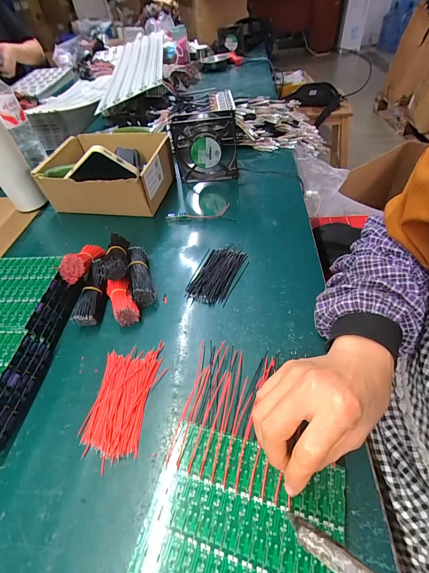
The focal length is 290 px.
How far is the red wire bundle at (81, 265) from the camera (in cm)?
43.3
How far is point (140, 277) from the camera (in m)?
0.41
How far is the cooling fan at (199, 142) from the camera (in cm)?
57.9
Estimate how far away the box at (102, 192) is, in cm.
56.1
